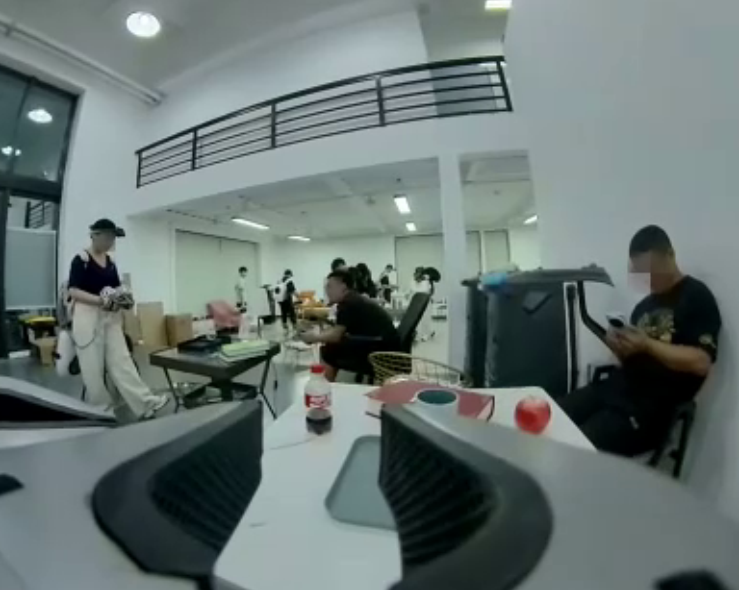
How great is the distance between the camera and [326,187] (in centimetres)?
422.6

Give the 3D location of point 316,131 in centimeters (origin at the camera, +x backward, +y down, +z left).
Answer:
(-348.4, -219.4, 65.9)

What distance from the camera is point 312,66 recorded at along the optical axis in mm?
3461

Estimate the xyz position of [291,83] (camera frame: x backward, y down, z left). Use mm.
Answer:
(-3534, -3135, 1063)

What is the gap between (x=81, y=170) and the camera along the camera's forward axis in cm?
319.6

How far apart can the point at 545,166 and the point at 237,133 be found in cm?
409.9

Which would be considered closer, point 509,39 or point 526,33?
point 526,33

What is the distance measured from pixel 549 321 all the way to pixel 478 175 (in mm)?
3065

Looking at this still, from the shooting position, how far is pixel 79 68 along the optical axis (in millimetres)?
2623

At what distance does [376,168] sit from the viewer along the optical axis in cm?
329.6

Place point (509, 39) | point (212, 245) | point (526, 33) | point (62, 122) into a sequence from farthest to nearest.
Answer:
point (212, 245) > point (62, 122) > point (509, 39) > point (526, 33)

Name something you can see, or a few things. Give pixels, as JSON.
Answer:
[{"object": "cup", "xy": [435, 400]}]

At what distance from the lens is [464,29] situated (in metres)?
3.856

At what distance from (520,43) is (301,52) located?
10.331ft

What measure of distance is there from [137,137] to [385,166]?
5.105 meters

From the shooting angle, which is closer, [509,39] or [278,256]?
[509,39]

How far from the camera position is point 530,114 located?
8.086ft

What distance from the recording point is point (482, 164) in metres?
3.377
